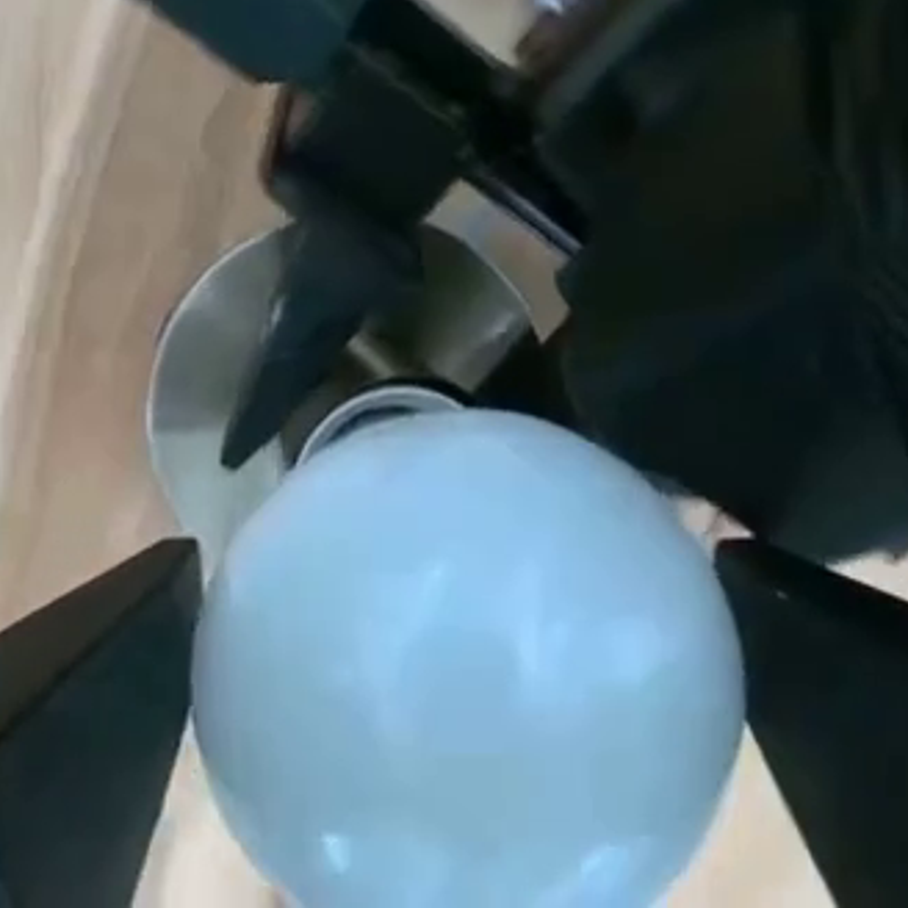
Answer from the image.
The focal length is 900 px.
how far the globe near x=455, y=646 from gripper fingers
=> 0.031 m
